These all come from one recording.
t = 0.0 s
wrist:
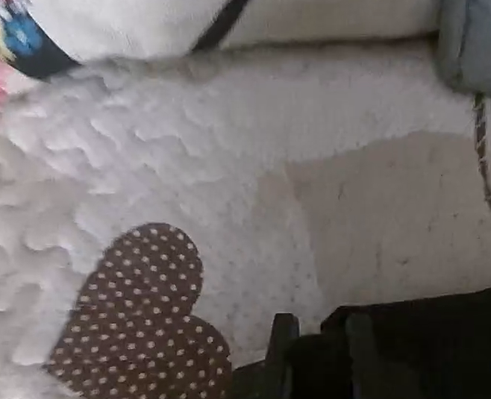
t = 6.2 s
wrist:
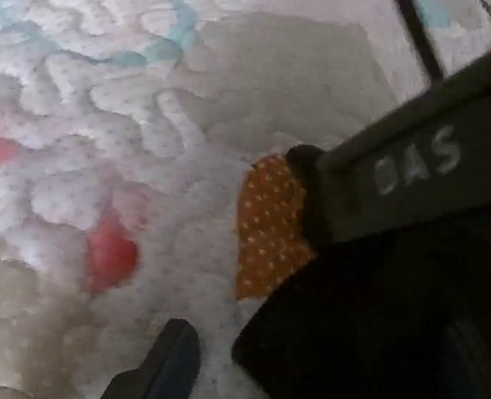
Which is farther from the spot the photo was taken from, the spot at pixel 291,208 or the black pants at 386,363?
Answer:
The spot at pixel 291,208
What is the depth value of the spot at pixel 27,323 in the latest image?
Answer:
Around 4.2 inches
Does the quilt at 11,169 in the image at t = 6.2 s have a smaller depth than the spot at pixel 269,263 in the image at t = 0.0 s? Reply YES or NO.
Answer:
YES
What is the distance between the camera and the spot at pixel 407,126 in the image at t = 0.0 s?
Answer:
Around 7.8 inches
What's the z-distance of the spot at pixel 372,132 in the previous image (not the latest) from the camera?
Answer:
Around 7.8 inches
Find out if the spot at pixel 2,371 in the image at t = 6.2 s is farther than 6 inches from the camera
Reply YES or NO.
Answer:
NO
